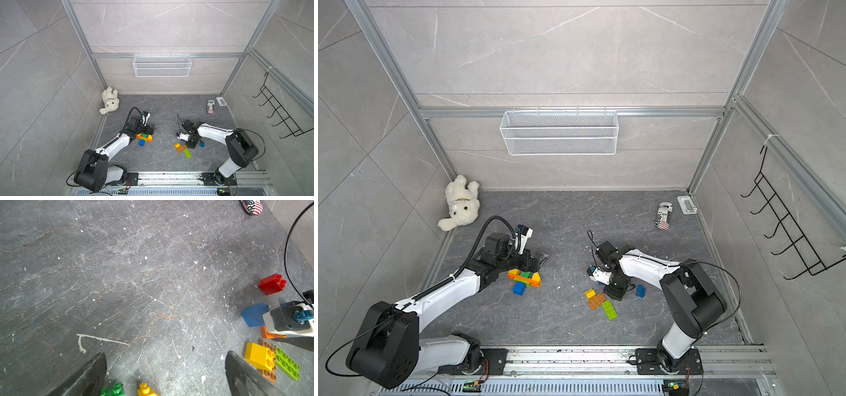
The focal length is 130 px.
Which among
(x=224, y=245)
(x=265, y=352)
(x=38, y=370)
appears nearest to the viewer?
(x=38, y=370)

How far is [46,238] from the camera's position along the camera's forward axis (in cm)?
19.6

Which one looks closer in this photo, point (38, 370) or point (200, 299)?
point (38, 370)

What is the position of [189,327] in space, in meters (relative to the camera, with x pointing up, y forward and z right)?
(-0.048, 0.220, 0.057)

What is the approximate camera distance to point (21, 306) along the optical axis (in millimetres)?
166

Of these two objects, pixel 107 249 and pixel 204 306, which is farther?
pixel 204 306

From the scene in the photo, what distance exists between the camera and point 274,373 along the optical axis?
0.770 ft

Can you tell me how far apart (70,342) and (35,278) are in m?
0.094

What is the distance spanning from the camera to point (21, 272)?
17.6 cm

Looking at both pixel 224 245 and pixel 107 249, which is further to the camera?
pixel 224 245

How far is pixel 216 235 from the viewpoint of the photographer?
1.042 feet

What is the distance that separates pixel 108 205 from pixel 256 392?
0.316 metres

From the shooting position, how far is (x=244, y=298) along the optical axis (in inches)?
11.06

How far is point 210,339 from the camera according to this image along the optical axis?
0.226 m

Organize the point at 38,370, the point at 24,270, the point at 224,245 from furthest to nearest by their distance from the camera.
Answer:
the point at 224,245, the point at 24,270, the point at 38,370

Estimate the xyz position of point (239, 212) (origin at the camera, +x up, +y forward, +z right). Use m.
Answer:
(0.269, 0.390, 0.277)

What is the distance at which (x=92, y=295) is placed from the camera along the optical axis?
192mm

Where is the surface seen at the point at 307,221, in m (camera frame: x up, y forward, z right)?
(0.276, 0.438, 0.585)

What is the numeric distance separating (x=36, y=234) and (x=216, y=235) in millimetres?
365

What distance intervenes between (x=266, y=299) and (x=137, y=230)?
346mm

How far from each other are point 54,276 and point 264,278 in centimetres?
46.1

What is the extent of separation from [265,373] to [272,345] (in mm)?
70

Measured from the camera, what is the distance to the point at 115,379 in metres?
0.172
